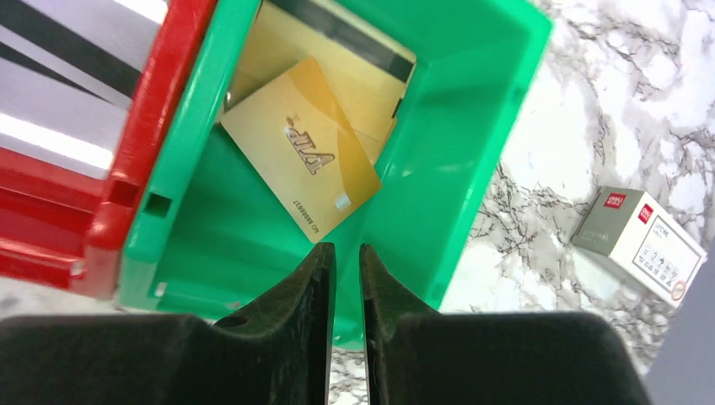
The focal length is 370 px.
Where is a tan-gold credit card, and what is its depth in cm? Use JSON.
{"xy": [289, 128], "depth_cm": 18.6}
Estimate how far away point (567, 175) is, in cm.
27.8
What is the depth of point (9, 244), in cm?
13.1
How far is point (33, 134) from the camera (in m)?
0.155
